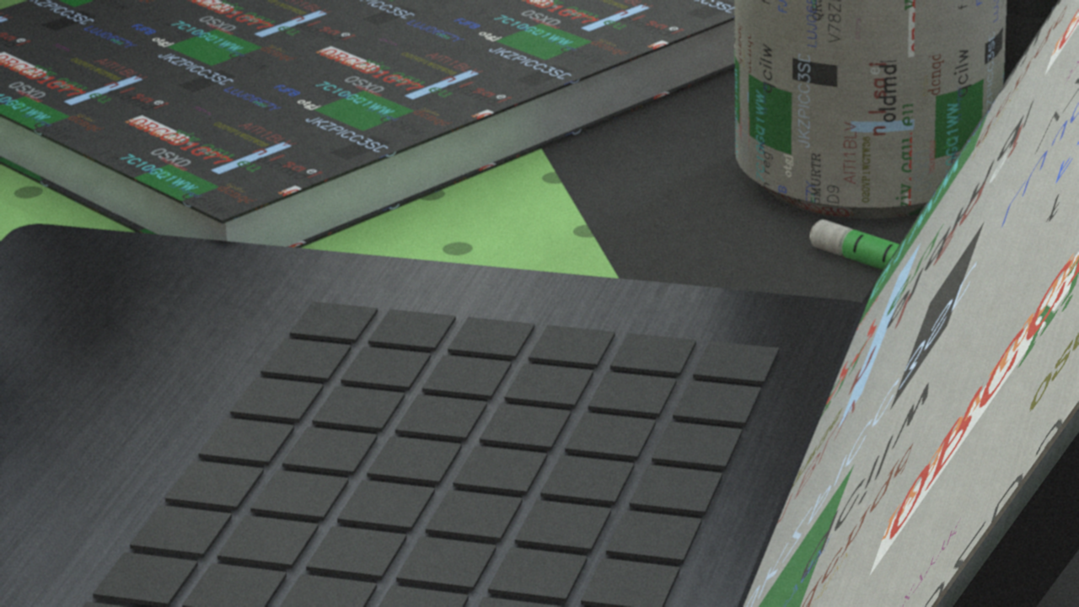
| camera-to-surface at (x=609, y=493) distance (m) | 0.641 |
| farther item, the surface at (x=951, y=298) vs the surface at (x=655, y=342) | surface at (x=655, y=342) |
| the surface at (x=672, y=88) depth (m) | 0.860 |
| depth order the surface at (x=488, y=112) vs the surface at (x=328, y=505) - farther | surface at (x=488, y=112) |
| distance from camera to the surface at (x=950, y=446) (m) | 0.441 |
